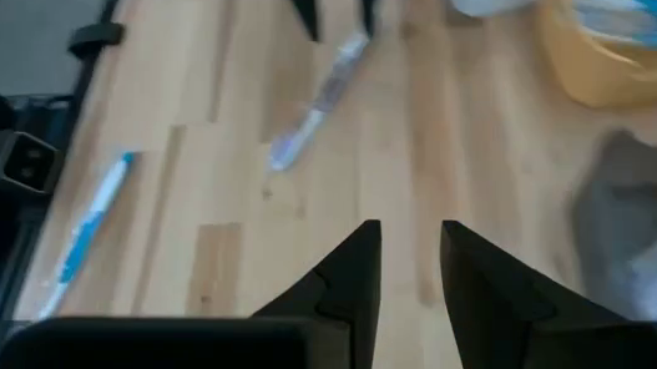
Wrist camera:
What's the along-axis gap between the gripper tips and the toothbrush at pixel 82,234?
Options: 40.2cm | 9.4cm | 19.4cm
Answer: 19.4cm
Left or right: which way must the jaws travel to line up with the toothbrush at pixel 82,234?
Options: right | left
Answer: left
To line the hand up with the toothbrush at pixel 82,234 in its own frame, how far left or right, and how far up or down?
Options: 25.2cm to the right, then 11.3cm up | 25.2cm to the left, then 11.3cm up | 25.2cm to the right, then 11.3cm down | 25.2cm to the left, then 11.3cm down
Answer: 25.2cm to the left, then 11.3cm down
